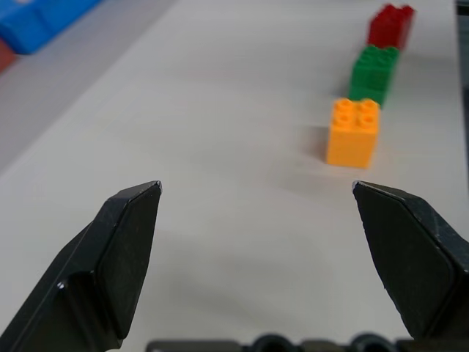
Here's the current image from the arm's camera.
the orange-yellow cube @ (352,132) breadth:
3.0 cm.
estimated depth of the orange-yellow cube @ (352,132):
18.9 cm.
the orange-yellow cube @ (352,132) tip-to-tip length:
4.6 cm.
